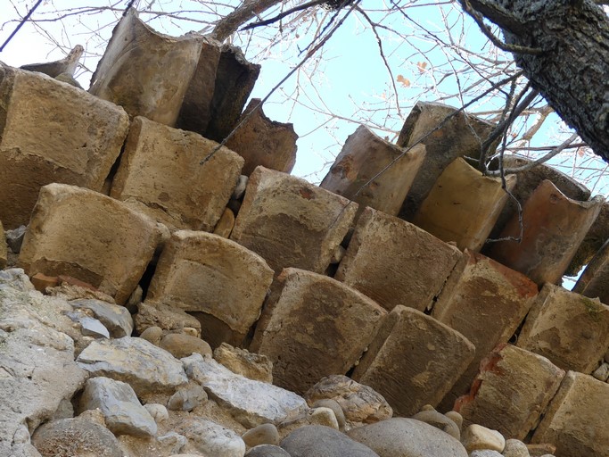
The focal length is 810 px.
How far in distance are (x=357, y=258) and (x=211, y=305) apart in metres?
0.79

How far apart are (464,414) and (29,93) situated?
255cm

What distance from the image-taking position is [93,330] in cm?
294

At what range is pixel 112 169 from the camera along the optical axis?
147 inches

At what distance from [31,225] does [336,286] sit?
139 cm

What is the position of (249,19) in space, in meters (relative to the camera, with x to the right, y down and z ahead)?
(-0.38, -1.45, 5.62)

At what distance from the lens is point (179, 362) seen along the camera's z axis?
10.00 feet

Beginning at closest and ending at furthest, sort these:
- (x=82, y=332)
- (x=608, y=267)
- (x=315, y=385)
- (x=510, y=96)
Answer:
1. (x=510, y=96)
2. (x=82, y=332)
3. (x=315, y=385)
4. (x=608, y=267)

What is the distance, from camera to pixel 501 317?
13.9ft

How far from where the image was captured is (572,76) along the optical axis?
198 cm

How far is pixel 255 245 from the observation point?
3.90 metres

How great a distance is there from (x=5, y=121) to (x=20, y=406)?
1573mm

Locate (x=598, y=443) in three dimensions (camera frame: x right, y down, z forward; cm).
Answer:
(150, 110, 413)

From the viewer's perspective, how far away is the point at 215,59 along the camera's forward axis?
12.9 feet

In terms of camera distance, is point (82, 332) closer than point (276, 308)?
Yes

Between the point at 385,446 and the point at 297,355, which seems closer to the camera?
the point at 385,446

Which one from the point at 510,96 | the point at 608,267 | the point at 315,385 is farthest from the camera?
the point at 608,267

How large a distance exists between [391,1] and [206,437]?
1.48 meters

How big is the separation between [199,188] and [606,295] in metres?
2.36

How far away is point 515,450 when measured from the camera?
366 cm

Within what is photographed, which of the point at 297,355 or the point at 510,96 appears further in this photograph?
the point at 297,355

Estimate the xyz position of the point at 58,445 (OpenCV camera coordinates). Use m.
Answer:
(-0.67, 0.59, 2.19)

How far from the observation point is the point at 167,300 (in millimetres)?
3553
